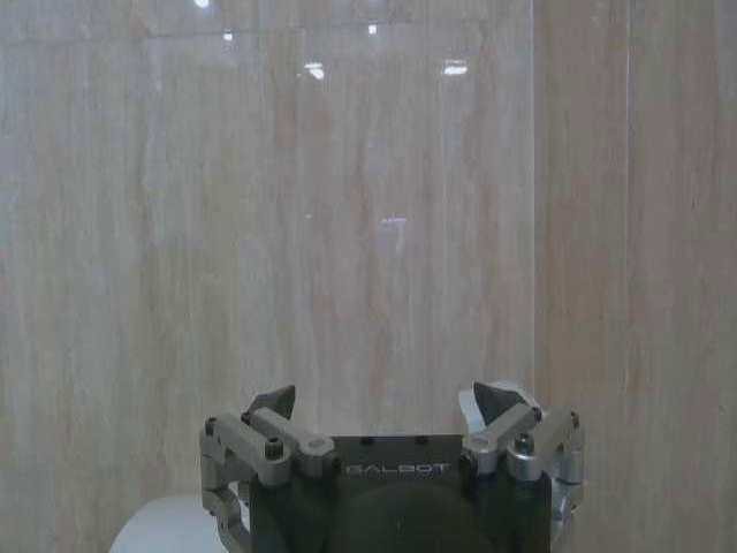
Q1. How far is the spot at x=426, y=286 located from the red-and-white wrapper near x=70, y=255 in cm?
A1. I can't answer that: there isn't a red-and-white wrapper in the photo.

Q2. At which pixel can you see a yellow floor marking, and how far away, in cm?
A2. I'd need a view that shows the yellow floor marking, and this one doesn't.

Q3. Camera distance of the spot at x=704, y=449 in cm?
A3. Maybe 32.6cm.

Q4. Point to the tiled wall.
A4. x=346, y=209

